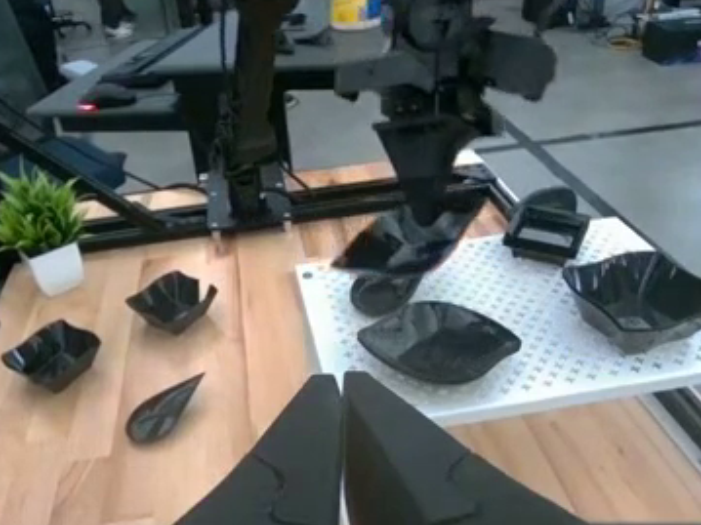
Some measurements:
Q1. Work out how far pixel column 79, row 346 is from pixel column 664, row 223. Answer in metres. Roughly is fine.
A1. about 2.39 metres

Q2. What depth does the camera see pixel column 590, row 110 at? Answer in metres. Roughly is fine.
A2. about 3.57 metres

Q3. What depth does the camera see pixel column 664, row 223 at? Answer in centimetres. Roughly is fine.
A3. about 253 centimetres

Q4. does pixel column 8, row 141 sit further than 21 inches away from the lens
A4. yes

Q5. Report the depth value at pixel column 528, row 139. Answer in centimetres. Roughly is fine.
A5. about 326 centimetres

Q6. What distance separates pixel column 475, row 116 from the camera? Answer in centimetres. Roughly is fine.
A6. about 48 centimetres

